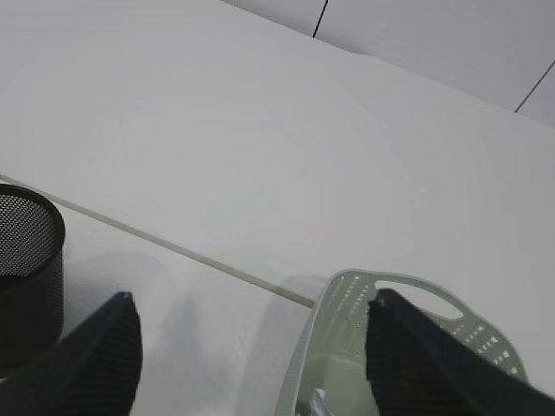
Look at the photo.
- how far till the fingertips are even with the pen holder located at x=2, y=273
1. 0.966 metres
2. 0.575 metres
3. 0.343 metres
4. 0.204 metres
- 4
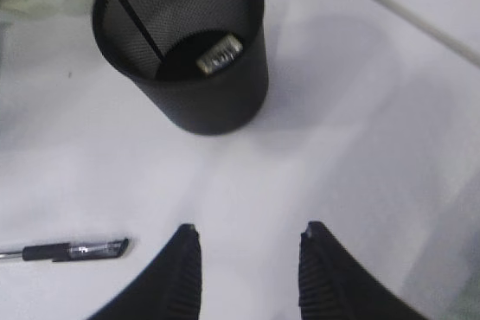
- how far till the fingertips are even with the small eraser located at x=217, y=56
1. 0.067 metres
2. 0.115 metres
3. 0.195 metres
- 3
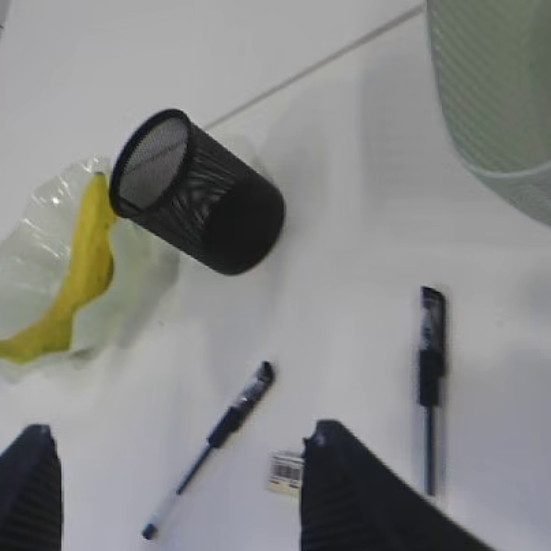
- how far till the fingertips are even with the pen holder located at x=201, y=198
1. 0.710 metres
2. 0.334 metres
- 2
